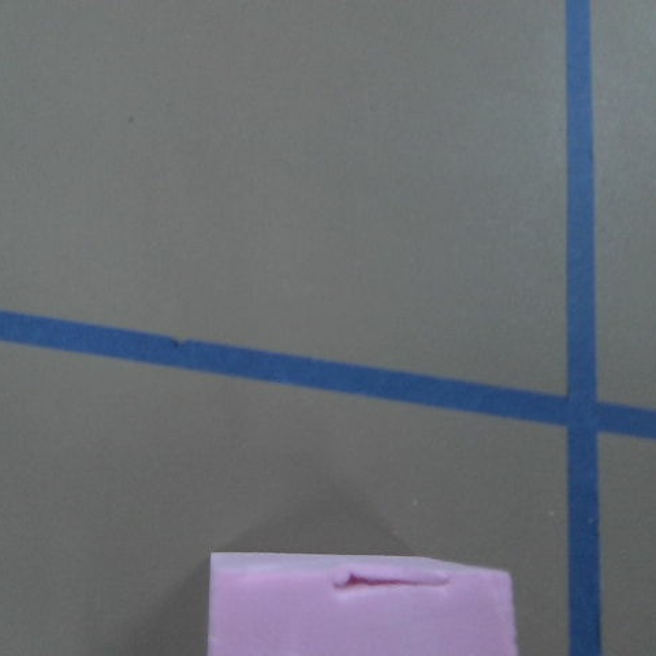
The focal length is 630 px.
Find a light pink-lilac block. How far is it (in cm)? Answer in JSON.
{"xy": [354, 608], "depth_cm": 12.8}
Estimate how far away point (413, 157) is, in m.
0.228
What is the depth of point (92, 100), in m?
0.226
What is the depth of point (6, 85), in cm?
22.5
